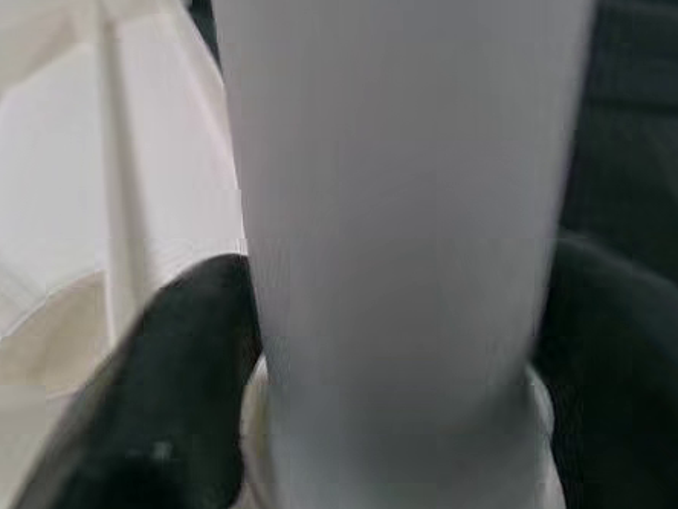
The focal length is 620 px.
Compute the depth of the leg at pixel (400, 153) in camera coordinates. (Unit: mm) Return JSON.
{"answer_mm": 57}
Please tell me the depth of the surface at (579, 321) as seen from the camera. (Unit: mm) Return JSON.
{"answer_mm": 75}
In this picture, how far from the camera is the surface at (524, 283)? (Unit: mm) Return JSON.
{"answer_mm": 69}
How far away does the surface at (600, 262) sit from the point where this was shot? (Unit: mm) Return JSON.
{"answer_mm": 76}
